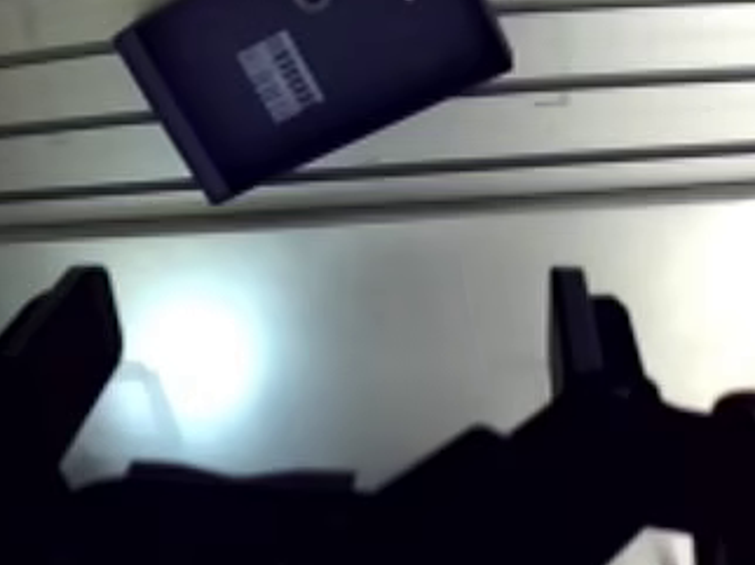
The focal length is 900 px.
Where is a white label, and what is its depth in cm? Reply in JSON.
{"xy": [275, 69], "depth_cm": 53.6}
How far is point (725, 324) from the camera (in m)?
0.604
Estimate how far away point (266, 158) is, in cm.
55.9
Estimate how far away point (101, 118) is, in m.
0.562
